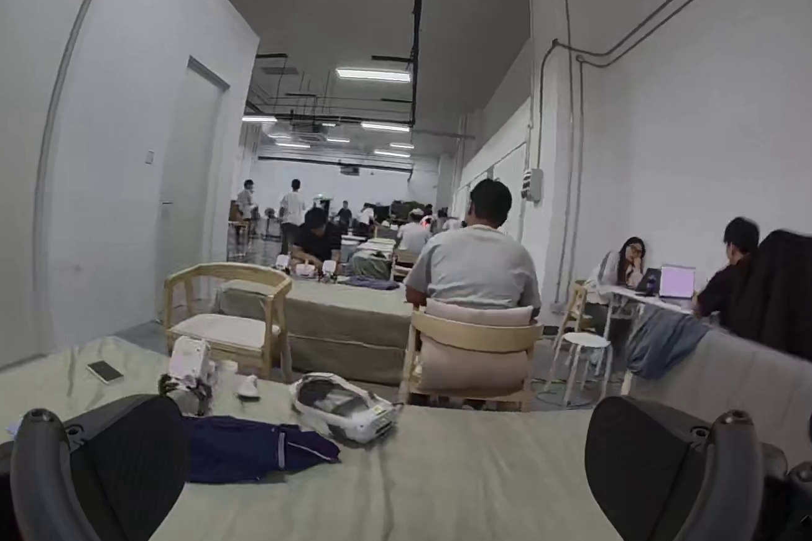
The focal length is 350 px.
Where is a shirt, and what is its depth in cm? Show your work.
Pixel: (472, 266)
Edges: (417, 260), (535, 272)
Apparent span = √((535 - 417)² + (272 - 260)²) = 119 px
Real span ≈ 49.1 cm
Distance from the camera = focal length · real span / apparent span = 350 · 49.1 / 119 = 144.4 cm
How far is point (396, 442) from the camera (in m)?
0.816
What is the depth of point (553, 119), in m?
3.676
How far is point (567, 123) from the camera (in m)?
3.523
